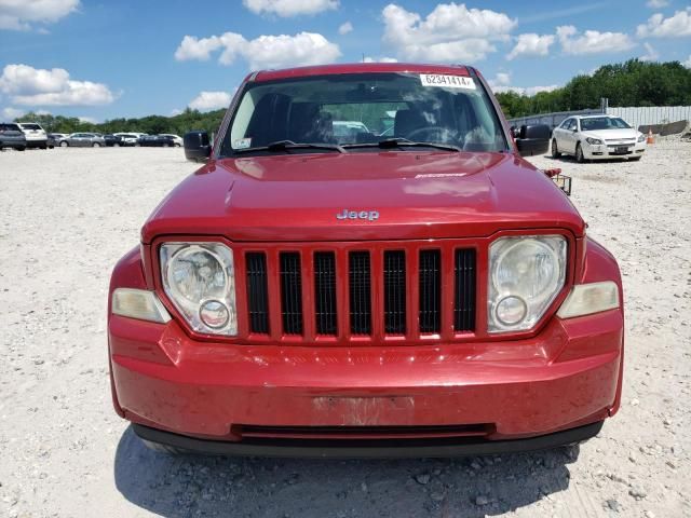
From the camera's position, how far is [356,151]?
312 centimetres

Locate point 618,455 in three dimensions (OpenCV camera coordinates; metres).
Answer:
(1.27, 0.92, 2.72)

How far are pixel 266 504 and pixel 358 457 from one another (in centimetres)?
60

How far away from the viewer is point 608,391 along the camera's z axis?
82.8 inches

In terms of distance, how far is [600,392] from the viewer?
208 centimetres

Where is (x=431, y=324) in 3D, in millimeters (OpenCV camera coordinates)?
(311, 236, 2117)

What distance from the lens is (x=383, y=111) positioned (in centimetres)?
349

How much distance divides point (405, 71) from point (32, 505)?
9.98ft

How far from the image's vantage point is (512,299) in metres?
2.11

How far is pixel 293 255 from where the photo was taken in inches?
81.7

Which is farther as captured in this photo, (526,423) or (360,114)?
(360,114)

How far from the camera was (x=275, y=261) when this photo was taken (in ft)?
6.77

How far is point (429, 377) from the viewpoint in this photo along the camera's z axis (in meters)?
1.97

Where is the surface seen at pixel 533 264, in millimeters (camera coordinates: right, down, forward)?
(687, 22, 2133)

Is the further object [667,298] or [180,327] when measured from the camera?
[667,298]

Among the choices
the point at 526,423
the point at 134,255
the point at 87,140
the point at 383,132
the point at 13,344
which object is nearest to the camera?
the point at 526,423

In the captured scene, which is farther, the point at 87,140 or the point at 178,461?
the point at 87,140

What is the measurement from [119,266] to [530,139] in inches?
101

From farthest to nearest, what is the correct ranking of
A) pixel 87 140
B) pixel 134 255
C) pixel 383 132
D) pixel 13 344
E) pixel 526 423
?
pixel 87 140 → pixel 13 344 → pixel 383 132 → pixel 134 255 → pixel 526 423

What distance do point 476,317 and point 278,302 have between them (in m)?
0.71

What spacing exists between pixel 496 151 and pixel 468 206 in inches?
48.8

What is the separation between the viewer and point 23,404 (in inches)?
132

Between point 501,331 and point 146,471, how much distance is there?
175 cm
